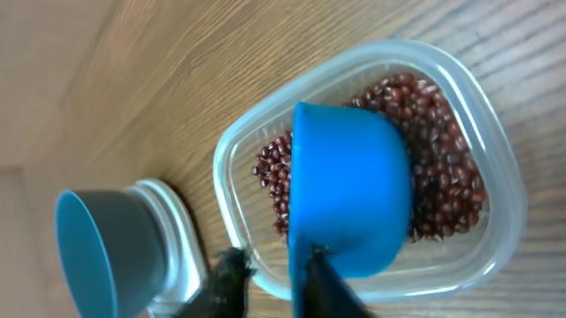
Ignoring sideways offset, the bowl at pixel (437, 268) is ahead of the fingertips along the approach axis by 0.9 in.
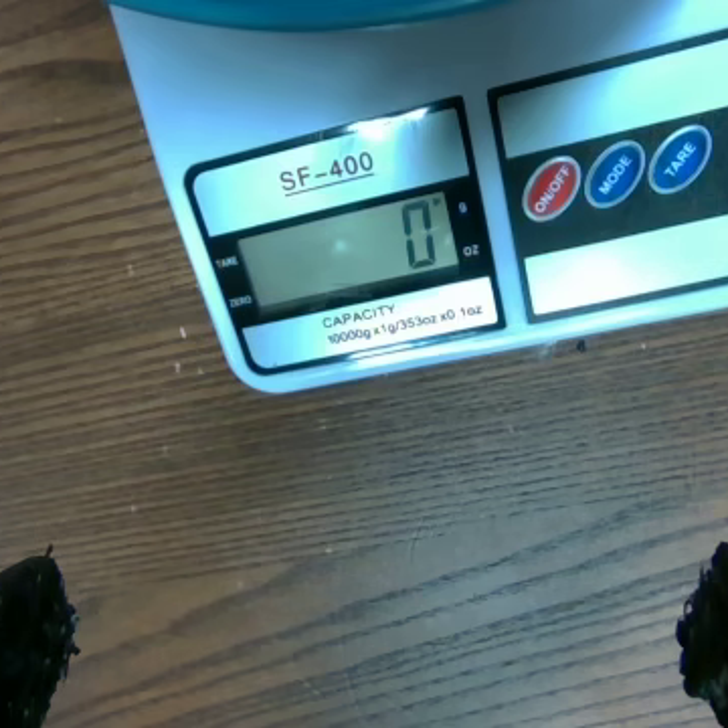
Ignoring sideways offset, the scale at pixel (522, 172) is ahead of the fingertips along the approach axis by 3.3 in.
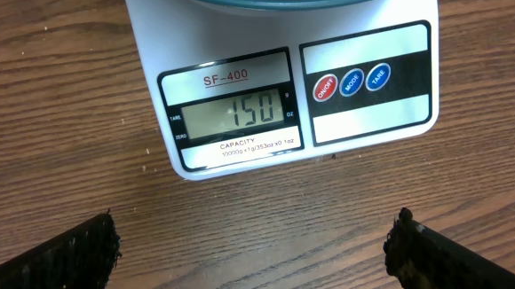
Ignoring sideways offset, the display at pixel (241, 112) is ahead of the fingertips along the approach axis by 2.8 in.
